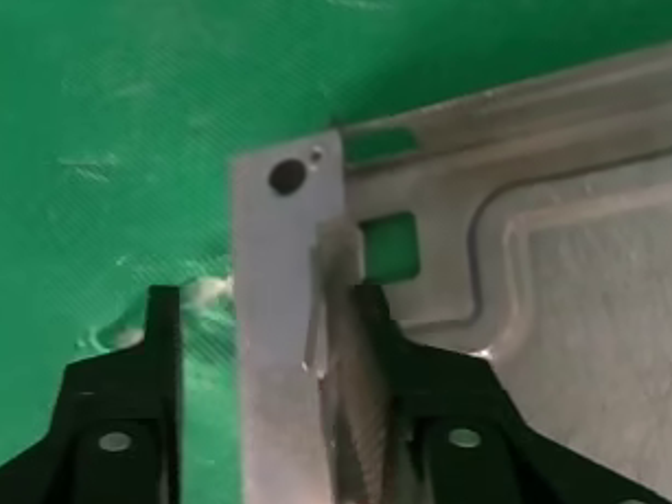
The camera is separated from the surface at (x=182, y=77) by 0.227 m.
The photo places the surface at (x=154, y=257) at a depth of 0.217 m.
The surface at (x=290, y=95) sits 0.214 m from the camera.
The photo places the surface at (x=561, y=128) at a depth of 0.189 m.
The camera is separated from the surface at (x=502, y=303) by 0.184 m.
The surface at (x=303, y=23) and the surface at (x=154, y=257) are 0.063 m apart.
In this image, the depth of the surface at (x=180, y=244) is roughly 0.215 m.
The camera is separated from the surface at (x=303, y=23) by 0.218 m.
